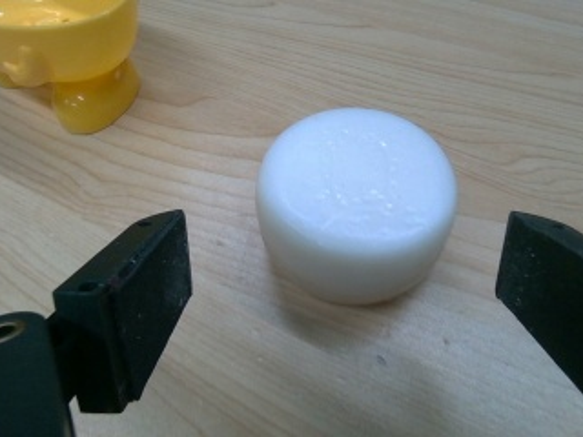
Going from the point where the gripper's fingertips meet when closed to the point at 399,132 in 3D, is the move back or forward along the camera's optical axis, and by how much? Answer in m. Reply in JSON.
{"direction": "forward", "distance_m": 0.019}

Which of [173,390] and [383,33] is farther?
[383,33]

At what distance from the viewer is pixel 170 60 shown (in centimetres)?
22.2

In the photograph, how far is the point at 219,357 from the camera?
129 mm

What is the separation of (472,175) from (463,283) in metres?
0.052

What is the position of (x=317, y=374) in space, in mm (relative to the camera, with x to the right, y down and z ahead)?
(8, 49, 124)

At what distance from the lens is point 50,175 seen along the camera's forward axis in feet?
0.581

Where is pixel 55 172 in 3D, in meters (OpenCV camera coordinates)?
(-0.103, -0.020, 0.178)

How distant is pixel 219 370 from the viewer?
0.415 feet

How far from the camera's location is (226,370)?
0.127 meters

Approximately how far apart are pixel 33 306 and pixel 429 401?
13.6cm

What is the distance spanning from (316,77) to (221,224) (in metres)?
0.100

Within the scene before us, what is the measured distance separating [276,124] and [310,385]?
118mm

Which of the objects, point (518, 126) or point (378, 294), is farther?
point (518, 126)

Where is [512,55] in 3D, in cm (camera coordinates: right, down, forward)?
(12.3, -9.1, 21.4)

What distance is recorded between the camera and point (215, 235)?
0.510 ft

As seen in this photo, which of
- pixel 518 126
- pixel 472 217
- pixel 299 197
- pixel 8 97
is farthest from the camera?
pixel 8 97

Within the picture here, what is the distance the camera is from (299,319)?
135mm

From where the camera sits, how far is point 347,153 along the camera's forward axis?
12.6 centimetres

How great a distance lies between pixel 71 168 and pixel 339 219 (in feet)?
0.430

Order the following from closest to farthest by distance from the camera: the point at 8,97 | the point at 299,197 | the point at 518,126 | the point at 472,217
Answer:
the point at 299,197 < the point at 472,217 < the point at 518,126 < the point at 8,97

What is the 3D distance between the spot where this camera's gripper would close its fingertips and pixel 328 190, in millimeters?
17

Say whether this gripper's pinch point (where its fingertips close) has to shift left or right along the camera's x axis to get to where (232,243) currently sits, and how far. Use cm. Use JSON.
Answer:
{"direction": "left", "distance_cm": 3.7}

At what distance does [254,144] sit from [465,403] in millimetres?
131

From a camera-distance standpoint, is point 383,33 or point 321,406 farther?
point 383,33

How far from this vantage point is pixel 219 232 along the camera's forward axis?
0.156 meters

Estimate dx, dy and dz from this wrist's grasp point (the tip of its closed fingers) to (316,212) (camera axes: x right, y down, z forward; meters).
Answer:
(-0.007, -0.008, 0.003)
